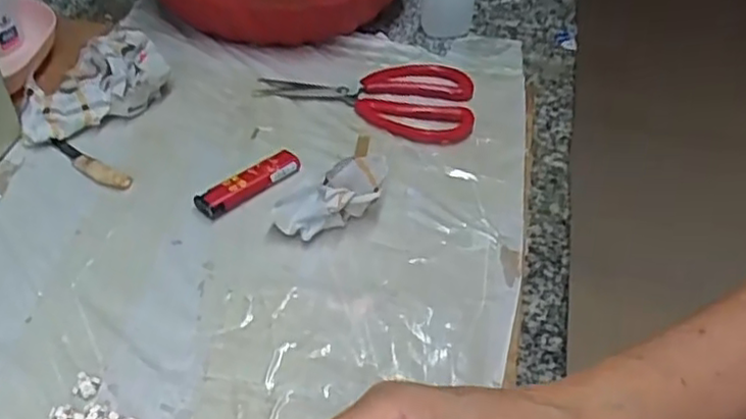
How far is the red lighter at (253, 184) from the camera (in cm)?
44.9
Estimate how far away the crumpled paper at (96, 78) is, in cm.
50.8
